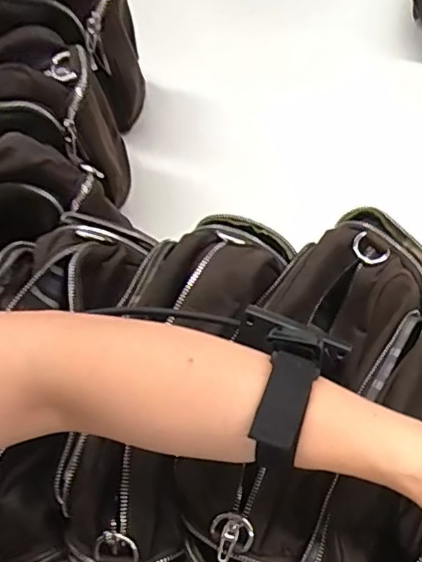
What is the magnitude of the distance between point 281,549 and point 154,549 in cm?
8.5

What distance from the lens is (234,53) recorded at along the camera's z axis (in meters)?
0.694

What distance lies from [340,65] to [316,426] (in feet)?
1.676

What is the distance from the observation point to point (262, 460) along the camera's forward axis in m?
0.258

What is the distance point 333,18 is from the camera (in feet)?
2.256

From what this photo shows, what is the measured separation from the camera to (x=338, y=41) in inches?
26.03

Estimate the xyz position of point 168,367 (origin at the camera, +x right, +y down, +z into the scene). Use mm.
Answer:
(-18, 44, 256)

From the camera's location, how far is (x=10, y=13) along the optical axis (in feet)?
2.080

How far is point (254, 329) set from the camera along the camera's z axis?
0.317 m

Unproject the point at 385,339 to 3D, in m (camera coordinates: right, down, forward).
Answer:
(0.128, 0.044, 0.366)

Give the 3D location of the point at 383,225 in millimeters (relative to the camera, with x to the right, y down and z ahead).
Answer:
(145, -40, 436)

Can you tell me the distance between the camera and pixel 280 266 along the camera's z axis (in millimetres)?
409

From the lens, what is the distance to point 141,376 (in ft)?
0.831

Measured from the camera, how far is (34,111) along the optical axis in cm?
55.6
